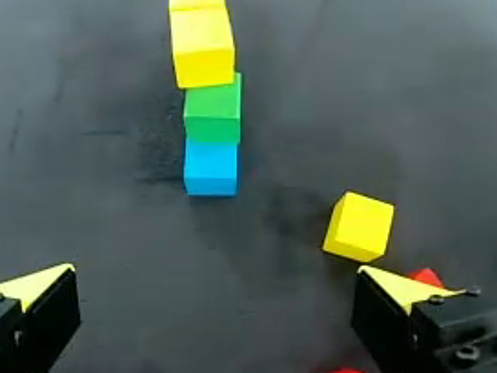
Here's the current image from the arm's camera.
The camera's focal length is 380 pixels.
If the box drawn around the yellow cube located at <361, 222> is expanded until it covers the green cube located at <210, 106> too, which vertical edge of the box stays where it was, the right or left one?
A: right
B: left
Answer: A
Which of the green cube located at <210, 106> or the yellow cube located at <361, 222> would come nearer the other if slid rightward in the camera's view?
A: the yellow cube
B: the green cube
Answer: B
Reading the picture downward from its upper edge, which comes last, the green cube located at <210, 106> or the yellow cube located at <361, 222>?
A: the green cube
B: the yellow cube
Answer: B
